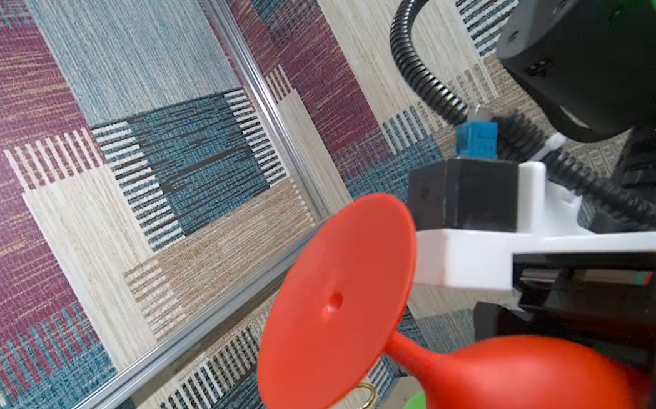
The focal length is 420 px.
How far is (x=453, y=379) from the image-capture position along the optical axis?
5.93 inches

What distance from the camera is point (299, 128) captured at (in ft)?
3.17

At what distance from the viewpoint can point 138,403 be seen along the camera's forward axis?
56.2 cm

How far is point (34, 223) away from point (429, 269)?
0.57m

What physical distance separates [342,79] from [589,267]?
74.3cm

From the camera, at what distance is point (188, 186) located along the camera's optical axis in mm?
746

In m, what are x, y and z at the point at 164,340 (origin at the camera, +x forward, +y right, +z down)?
(0.579, -0.245, 0.188)

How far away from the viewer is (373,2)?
801mm

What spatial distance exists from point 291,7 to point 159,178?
42.8 centimetres

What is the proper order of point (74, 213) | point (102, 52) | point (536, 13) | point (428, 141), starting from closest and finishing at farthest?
point (536, 13)
point (74, 213)
point (102, 52)
point (428, 141)

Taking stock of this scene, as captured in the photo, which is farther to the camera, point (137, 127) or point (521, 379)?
point (137, 127)

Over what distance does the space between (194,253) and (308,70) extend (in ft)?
1.43

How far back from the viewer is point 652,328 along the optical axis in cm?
16.2

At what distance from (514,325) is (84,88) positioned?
2.253ft

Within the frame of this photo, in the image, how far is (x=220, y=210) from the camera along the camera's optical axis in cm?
78.8

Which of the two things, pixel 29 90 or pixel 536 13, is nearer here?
pixel 536 13

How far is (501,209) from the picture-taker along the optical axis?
0.534ft

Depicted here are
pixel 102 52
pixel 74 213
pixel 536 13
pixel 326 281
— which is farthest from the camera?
pixel 102 52

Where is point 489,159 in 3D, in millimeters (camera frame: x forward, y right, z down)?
(175, 60, -15)

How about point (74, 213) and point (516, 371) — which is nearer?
point (516, 371)

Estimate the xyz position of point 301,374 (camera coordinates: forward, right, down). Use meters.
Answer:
(0.129, -0.009, 0.051)

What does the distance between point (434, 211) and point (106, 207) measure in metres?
0.59

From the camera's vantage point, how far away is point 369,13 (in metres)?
0.81
